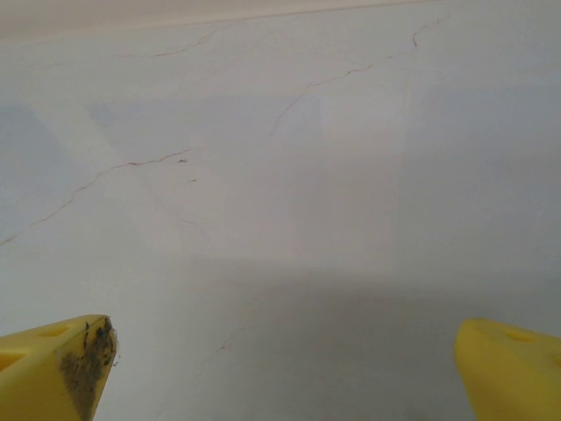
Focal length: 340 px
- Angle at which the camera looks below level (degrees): 51
